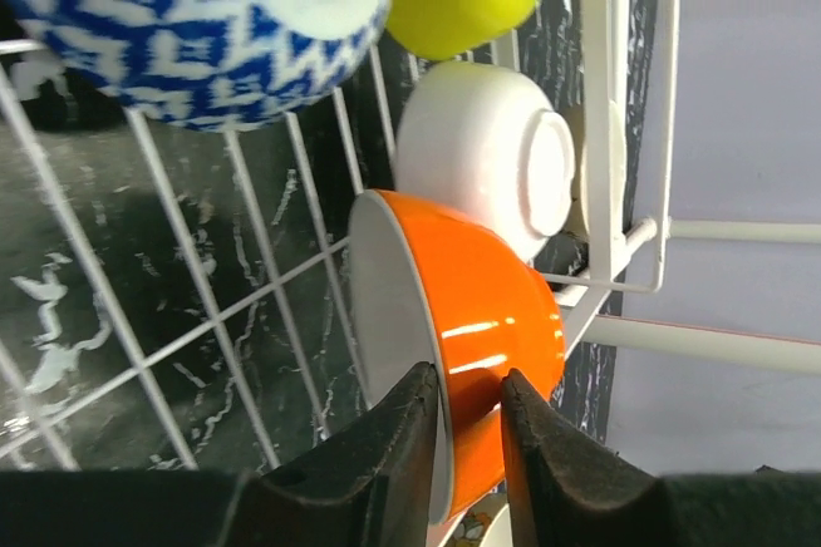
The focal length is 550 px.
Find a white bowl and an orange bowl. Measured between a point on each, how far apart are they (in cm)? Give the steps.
White bowl: pixel (486, 162), depth ≈ 22.7 cm
Orange bowl: pixel (452, 304), depth ≈ 14.5 cm
Gap across the image ≈ 6.0 cm
Depth gap = 22.7 − 14.5 = 8.2 cm
Straight-line distance = √(gap across the image² + depth gap²) = √(6.0² + 8.2²) = 10.2 cm
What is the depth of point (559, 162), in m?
0.263
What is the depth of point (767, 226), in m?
0.724
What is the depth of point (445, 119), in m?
0.230
